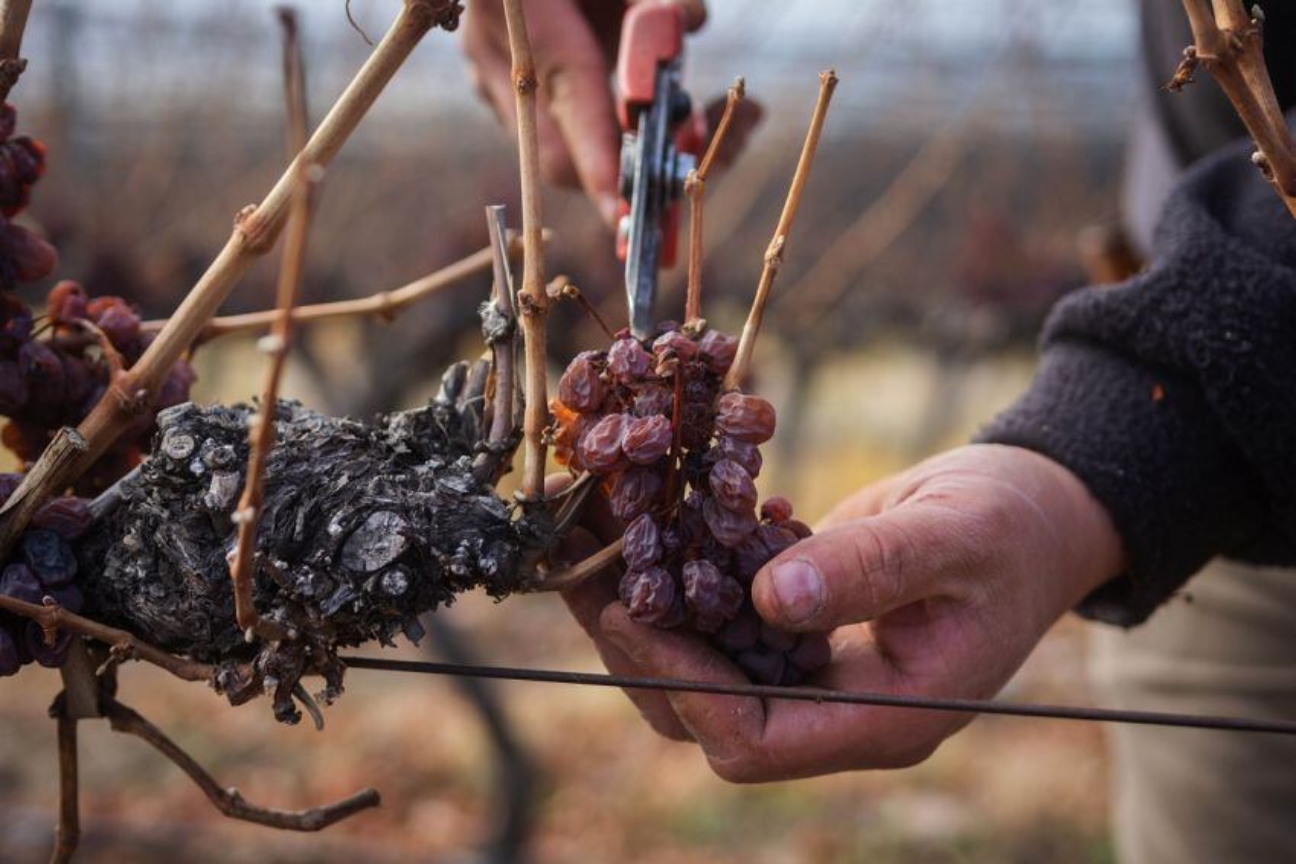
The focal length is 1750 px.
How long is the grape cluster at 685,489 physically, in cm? 10.0
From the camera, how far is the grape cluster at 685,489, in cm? 47.5
